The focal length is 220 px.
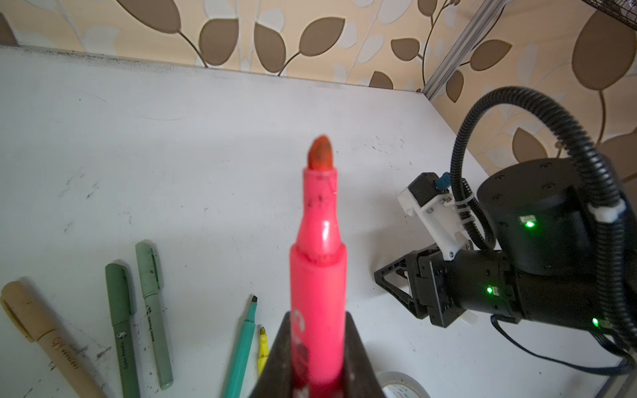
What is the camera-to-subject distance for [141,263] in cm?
23.5

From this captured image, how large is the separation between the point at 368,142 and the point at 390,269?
0.954 ft

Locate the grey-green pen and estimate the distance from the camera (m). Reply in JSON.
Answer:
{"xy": [155, 310], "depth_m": 0.221}

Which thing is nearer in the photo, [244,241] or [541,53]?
[244,241]

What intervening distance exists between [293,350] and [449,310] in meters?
0.220

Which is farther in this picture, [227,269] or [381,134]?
[381,134]

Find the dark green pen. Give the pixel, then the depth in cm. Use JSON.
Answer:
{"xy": [123, 327], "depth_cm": 20.6}

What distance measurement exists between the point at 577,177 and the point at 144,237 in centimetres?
38.5

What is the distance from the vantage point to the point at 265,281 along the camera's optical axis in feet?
0.902

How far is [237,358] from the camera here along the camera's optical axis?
22.0cm

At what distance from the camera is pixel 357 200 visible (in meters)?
0.391

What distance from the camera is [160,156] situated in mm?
320

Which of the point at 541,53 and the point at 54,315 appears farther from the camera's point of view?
the point at 541,53

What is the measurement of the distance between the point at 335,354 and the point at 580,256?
18.0cm

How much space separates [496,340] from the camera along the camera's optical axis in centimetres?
33.1

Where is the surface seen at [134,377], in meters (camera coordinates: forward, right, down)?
(0.194, -0.161, 0.146)

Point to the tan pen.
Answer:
[45,336]

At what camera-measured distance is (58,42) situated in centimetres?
37.8

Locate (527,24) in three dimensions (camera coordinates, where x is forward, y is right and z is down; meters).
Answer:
(0.532, 0.502, -0.392)

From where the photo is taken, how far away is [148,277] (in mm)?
231
